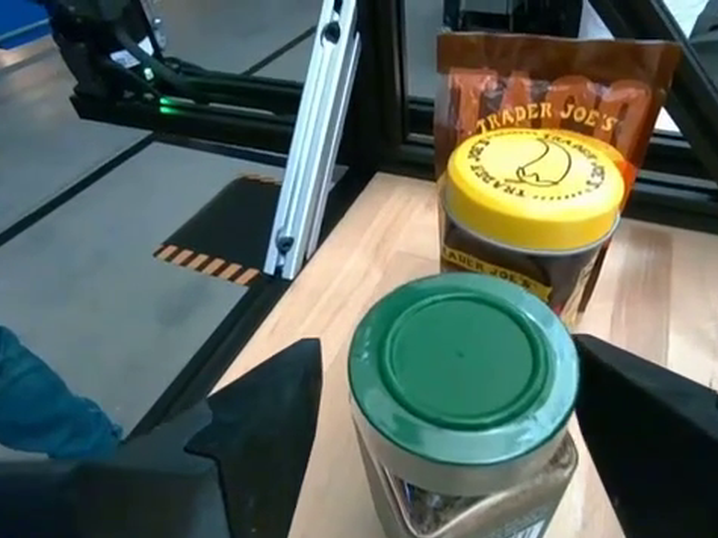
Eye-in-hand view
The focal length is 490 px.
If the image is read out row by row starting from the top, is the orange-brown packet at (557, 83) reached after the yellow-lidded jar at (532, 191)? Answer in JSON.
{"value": "no"}
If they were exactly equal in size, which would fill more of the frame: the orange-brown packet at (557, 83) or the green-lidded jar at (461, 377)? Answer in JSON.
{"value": "the green-lidded jar"}
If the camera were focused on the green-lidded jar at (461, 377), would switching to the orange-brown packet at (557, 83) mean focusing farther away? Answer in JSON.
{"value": "yes"}
